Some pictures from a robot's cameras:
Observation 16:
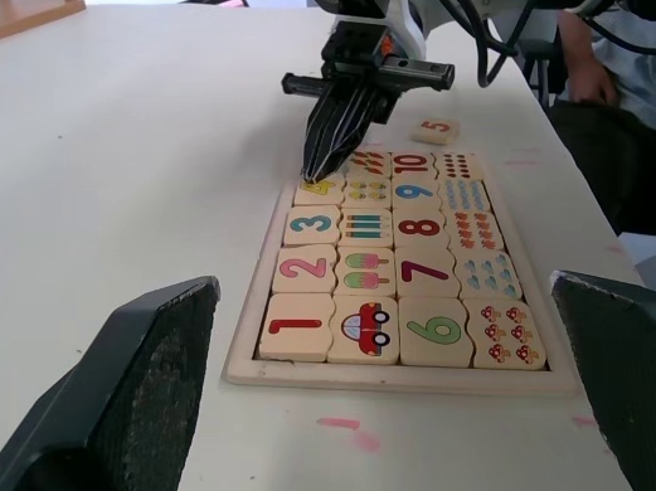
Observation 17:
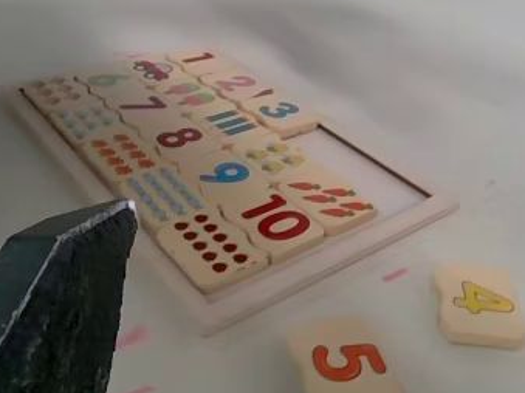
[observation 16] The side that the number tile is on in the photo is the right.
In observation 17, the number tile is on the right.
